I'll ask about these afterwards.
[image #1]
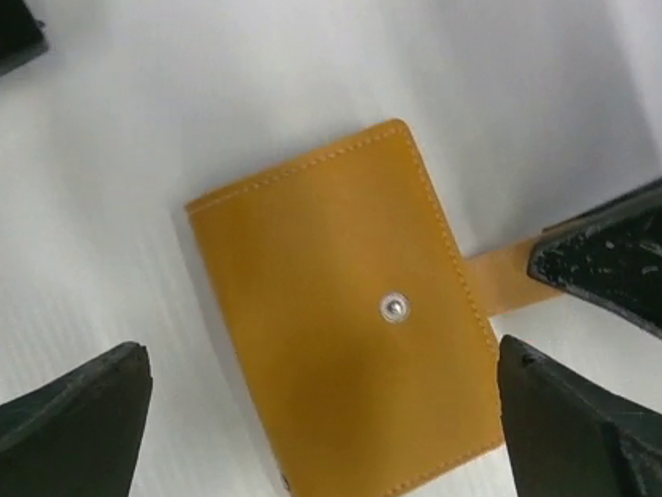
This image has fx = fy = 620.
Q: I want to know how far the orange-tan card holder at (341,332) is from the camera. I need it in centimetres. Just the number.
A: 18.8
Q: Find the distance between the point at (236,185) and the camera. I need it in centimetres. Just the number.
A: 18.7
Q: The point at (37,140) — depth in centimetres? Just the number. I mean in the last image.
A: 18.3
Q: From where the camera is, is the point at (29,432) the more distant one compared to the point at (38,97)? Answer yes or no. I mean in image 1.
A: No.
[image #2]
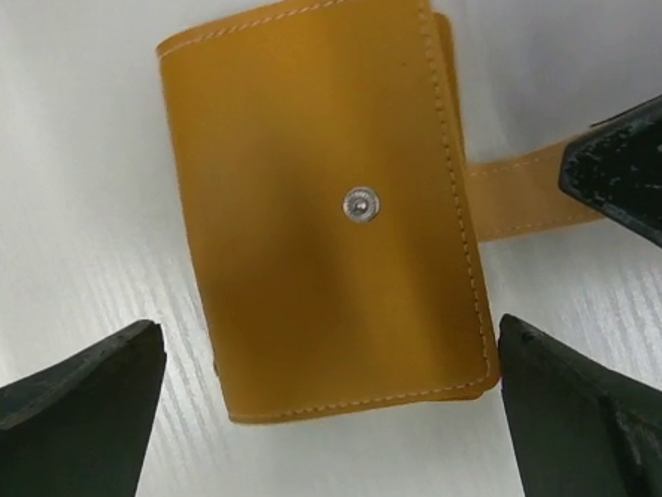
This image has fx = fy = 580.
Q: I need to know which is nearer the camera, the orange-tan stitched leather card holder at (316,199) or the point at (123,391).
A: point at (123,391)
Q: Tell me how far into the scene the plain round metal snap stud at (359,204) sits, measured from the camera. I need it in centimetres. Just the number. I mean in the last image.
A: 14.4
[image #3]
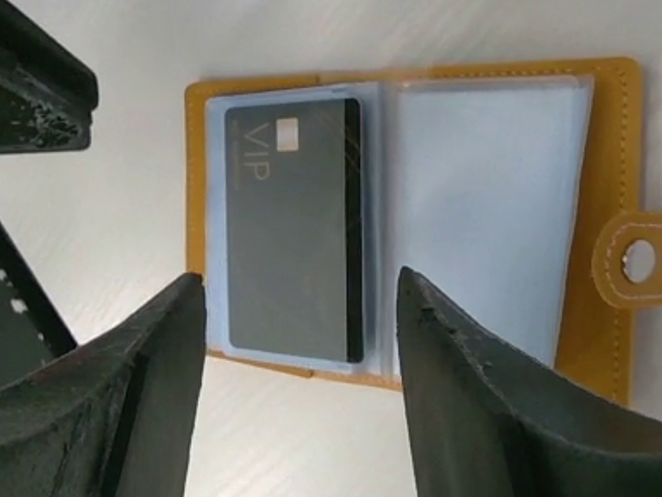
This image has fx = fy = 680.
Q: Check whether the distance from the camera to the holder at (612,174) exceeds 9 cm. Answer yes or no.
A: Yes.
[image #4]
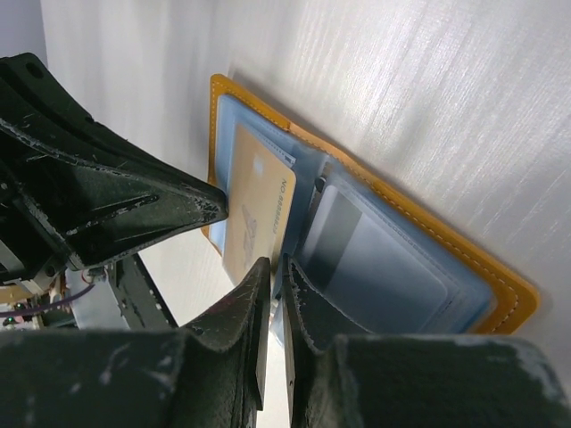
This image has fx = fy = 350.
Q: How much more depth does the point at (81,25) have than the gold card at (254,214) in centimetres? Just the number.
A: 20.4
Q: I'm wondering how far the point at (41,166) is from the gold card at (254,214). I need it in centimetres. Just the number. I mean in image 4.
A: 10.4
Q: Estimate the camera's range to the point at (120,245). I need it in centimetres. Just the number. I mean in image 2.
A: 17.4
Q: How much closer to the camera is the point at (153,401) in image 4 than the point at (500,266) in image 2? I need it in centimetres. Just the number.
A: 13.0
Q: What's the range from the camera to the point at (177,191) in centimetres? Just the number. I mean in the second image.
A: 17.0
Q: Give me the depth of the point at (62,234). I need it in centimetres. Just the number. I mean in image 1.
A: 18.4
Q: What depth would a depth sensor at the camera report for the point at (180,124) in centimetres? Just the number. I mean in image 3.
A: 26.1
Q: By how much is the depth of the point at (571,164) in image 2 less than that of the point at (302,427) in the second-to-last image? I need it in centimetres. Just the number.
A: 11.5
